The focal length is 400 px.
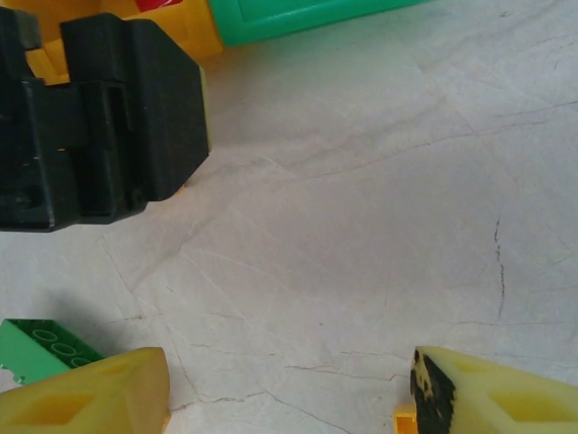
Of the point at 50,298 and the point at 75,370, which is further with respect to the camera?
the point at 50,298

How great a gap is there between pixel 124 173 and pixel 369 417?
0.14m

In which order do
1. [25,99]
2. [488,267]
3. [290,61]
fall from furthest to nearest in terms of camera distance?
[290,61] → [488,267] → [25,99]

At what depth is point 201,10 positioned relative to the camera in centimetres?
20.8

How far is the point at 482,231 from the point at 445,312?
4.1 cm

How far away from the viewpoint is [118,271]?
0.23m

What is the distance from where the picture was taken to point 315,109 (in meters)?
0.22

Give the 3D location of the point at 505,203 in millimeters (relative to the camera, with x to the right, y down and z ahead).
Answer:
(100, -6, 184)

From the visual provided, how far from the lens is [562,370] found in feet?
0.53

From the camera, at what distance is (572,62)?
0.19 meters

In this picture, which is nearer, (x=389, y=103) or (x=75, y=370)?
(x=75, y=370)

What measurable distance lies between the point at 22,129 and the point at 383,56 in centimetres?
18.3

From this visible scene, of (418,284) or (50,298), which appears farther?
(50,298)

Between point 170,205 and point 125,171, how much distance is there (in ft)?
0.36

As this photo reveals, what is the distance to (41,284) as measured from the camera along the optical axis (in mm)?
246

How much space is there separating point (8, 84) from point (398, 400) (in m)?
0.18

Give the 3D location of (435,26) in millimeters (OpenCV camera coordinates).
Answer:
(80, -104, 217)

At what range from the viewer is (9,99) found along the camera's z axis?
10.5cm

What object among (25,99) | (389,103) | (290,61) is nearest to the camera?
(25,99)

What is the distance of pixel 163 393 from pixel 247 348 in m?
0.11

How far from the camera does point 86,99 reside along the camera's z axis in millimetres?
118

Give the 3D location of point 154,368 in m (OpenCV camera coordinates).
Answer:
(-0.029, 0.032, 0.084)

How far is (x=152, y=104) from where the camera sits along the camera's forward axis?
0.13 meters
